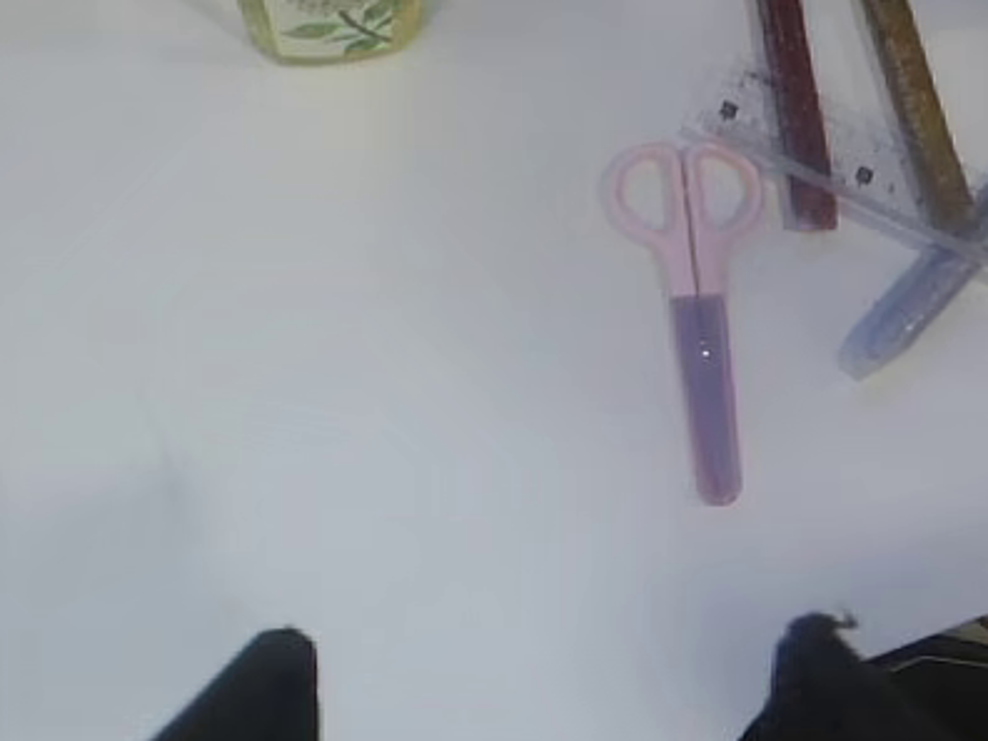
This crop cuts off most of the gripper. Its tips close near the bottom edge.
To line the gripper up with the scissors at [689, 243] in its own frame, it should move 5.1 cm to the right and 2.9 cm down.
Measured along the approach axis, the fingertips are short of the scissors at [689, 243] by 29.9 cm.
